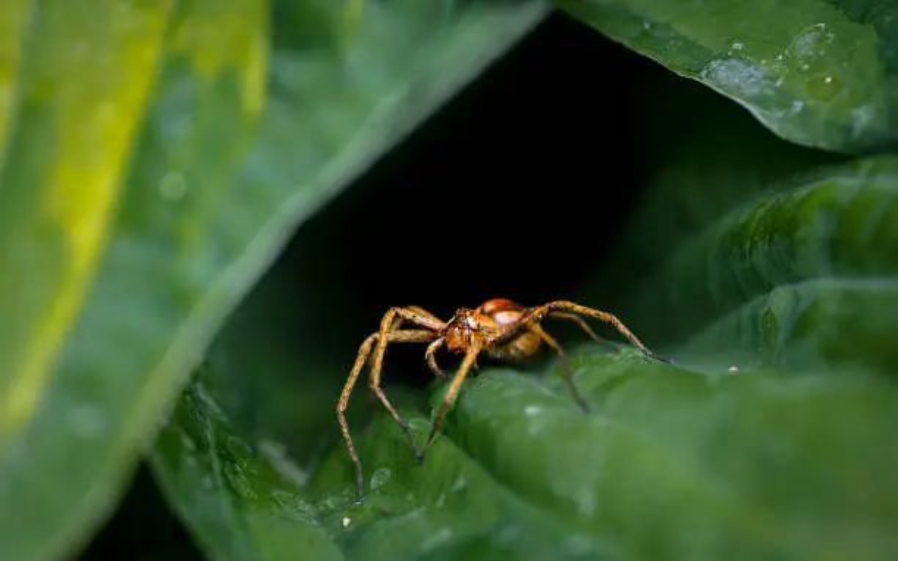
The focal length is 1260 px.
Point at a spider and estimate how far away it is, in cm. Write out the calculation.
Pixel: (467, 339)
Edges: (344, 389), (614, 316)
Size in the image = √((614 − 344)² + (389 − 316)²) = 280 px
Real size ≈ 3.2 cm
Depth = focal length × real size ÷ size in the image = 1260 × 3.2 ÷ 280 = 14.4 cm
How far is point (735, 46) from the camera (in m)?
0.114
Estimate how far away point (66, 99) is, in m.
0.095
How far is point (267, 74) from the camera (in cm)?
9.8
